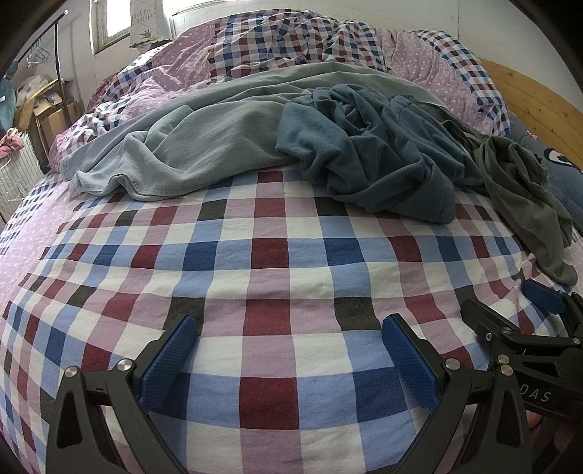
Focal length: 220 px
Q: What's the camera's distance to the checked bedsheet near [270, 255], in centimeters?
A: 15 centimeters.
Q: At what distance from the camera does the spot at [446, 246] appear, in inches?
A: 6 inches.
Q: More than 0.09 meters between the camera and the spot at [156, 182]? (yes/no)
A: Yes.
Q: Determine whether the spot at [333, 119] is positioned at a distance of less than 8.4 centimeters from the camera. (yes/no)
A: No.
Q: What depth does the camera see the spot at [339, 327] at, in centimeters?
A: 11 centimeters.
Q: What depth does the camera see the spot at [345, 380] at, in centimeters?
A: 8 centimeters.
